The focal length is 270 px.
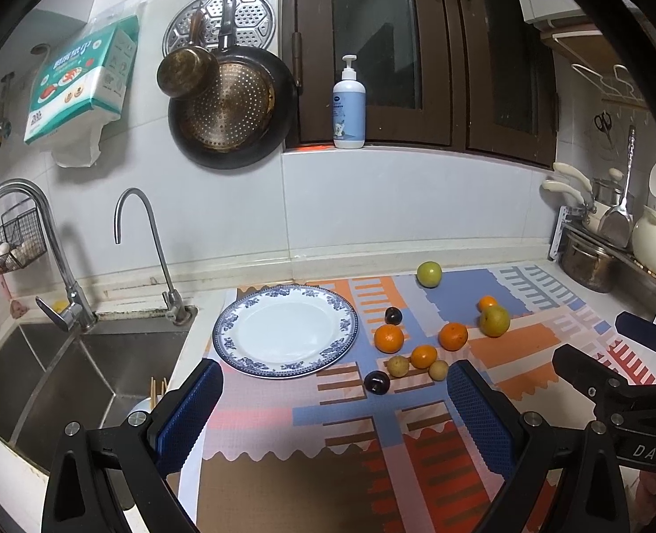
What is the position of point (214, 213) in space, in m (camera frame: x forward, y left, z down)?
(0.477, 0.213, -0.101)

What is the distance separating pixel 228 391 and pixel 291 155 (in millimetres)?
386

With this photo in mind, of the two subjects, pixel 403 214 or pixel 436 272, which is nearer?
pixel 436 272

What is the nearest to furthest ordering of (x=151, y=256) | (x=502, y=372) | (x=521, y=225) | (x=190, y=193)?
(x=502, y=372), (x=190, y=193), (x=151, y=256), (x=521, y=225)

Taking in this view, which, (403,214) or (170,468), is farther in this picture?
(403,214)

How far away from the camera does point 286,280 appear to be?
0.539 meters

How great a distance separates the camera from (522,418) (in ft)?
0.189

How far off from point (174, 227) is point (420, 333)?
48.4cm

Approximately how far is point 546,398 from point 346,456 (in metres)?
0.265

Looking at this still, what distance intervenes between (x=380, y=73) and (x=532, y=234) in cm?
55.9

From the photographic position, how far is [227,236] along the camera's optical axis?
1.644 feet

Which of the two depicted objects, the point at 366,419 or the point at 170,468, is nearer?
the point at 170,468

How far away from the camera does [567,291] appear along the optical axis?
0.440 m

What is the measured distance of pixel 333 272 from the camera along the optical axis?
54.5 cm

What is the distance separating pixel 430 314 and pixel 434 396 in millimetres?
170

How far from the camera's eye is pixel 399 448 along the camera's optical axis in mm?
221

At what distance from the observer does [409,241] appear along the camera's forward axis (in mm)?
554

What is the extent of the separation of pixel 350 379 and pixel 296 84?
1.658 feet

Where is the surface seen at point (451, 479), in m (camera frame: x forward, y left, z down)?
(0.179, -0.117, 0.199)

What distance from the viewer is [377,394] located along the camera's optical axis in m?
0.286

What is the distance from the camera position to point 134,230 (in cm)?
46.1

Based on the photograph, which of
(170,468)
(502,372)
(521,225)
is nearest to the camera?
(170,468)

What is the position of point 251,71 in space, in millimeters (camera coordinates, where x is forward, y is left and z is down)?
(336, 121, -309)
